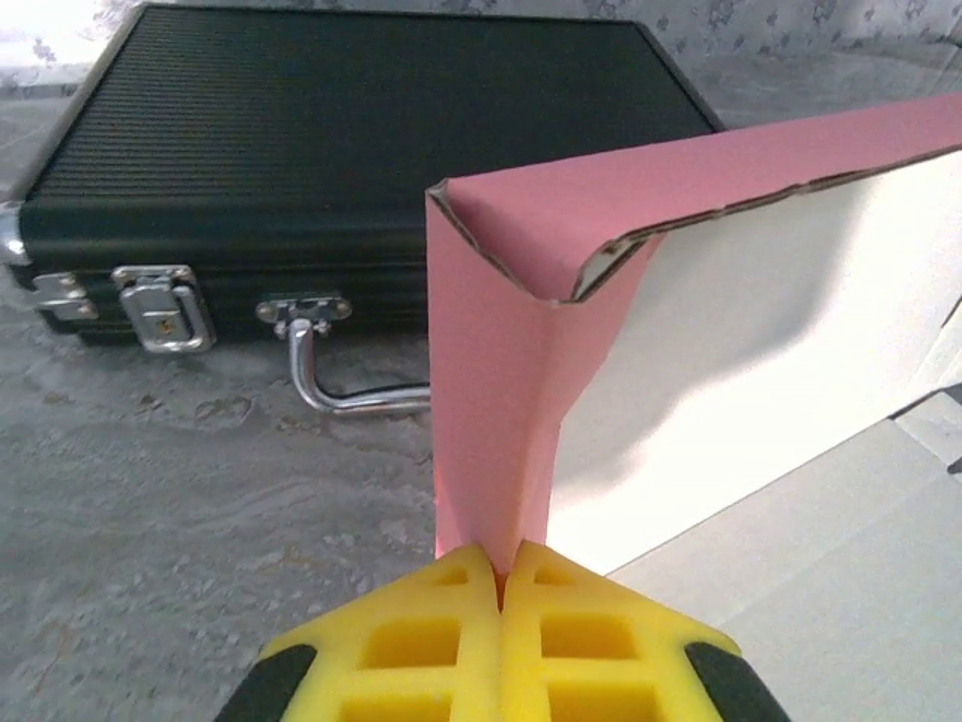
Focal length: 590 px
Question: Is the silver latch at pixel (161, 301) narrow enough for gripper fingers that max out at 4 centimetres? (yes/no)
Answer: yes

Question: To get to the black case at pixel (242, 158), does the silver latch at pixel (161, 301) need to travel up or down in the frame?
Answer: up

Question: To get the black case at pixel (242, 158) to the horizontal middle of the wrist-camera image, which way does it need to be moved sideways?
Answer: right

